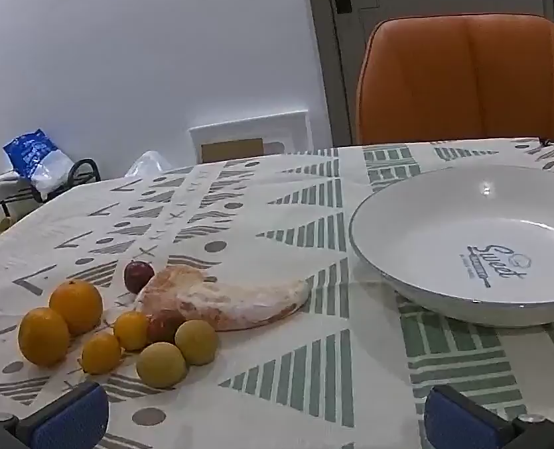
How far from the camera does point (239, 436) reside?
0.227 metres

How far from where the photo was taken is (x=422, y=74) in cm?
80.2

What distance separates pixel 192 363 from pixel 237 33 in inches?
65.90

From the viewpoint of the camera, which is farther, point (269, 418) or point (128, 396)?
point (128, 396)

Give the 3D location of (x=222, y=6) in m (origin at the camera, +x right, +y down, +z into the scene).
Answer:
(-0.196, -0.815, 1.715)

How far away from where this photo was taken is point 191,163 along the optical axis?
198.5cm

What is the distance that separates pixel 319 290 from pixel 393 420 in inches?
5.16

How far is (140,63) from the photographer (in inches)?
72.90

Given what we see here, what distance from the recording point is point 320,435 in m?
0.219

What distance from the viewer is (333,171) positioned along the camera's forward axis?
0.543 meters

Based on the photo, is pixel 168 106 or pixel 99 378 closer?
pixel 99 378

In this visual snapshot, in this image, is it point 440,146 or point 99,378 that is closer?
point 99,378

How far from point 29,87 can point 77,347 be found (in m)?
2.023

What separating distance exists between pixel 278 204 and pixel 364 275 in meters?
0.164

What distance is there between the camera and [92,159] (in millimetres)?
2054

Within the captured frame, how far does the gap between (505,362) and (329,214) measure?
0.233 m

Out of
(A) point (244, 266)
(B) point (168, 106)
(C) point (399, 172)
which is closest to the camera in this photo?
(A) point (244, 266)

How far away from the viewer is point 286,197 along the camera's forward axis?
1.646 ft

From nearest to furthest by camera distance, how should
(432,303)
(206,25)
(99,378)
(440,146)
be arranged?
(432,303) < (99,378) < (440,146) < (206,25)

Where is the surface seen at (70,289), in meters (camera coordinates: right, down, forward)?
(-0.149, 0.045, 0.336)

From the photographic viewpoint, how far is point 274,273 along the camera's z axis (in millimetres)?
369

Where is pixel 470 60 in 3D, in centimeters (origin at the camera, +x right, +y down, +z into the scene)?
(34.9, -30.2, 81.6)

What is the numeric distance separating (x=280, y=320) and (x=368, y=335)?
0.059 m
